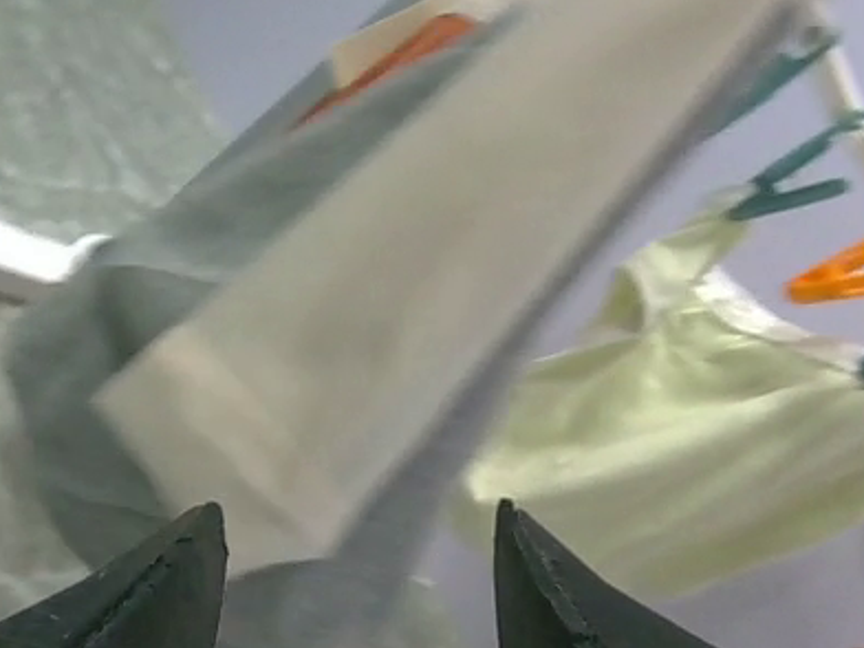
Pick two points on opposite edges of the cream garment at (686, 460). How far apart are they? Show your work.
True size ≈ 16.2 cm
Opposite edges: (582, 341), (772, 559)
Apparent size = sqrt((772 - 582)^2 + (559 - 341)^2) = 289 px
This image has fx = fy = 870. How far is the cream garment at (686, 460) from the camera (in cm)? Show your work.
Distance from the camera = focal length * true size / apparent size = 870 * 16.2 / 289 = 48.8 cm
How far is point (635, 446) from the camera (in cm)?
45.7
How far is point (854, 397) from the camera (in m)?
0.435
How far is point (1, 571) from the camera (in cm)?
34.1
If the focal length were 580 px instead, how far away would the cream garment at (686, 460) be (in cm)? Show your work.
Distance from the camera = focal length * true size / apparent size = 580 * 16.2 / 289 = 32.5 cm
